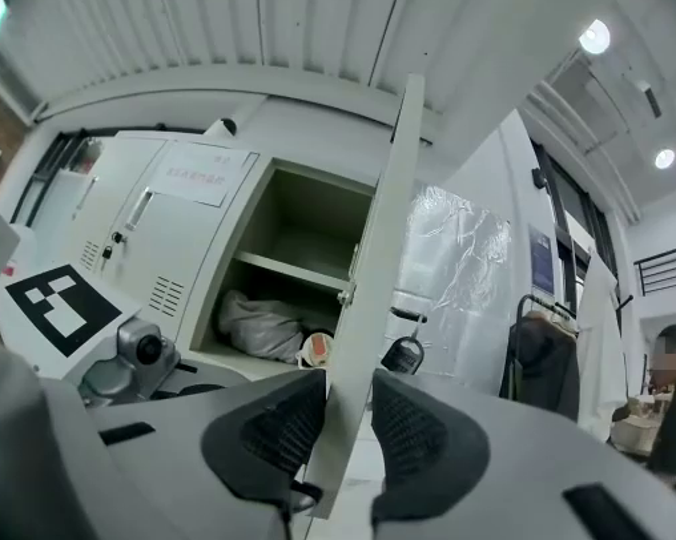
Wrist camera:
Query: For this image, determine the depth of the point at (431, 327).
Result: 413 mm
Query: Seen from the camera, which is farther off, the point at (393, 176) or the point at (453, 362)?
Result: The point at (453, 362)
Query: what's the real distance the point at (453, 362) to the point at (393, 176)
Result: 454 mm
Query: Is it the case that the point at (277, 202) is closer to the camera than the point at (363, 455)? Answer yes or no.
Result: No
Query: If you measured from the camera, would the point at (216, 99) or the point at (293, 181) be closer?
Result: The point at (293, 181)
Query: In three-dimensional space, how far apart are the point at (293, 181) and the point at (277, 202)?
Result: 123 mm
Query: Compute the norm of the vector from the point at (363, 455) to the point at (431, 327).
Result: 290 mm
